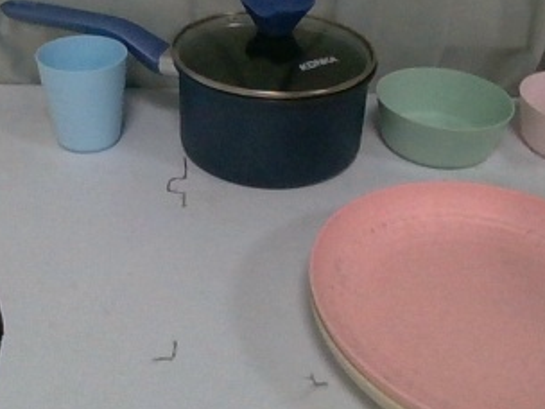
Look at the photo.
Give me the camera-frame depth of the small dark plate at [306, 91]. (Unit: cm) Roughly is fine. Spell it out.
no small dark plate in view
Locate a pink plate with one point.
[490, 304]
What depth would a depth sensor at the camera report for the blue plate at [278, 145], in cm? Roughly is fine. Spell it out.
not found
